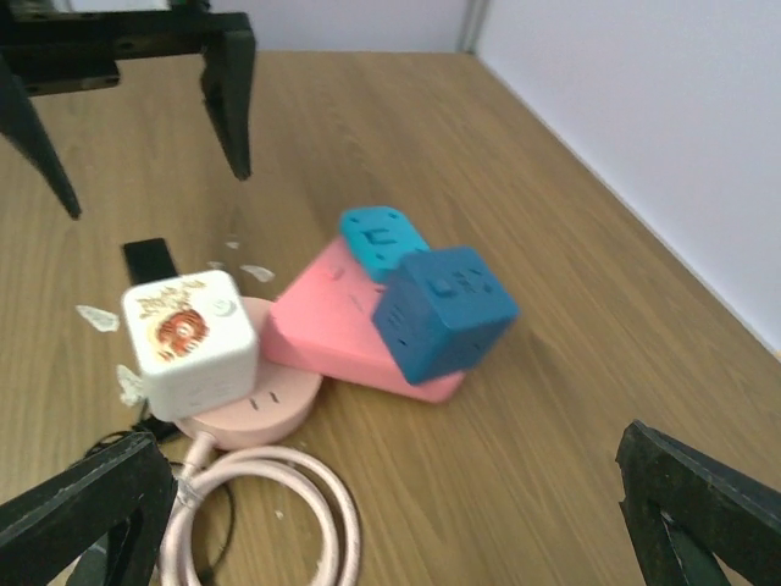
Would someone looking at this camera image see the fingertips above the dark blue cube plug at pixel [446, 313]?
no
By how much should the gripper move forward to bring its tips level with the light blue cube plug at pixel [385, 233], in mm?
271
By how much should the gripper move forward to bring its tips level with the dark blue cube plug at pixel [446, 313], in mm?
160
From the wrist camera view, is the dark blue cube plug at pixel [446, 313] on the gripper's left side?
no
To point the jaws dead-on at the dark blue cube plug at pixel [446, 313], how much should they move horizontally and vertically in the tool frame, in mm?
right 29, then down 53
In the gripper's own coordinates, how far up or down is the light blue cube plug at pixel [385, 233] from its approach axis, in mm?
down 46
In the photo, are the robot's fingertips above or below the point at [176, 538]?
above
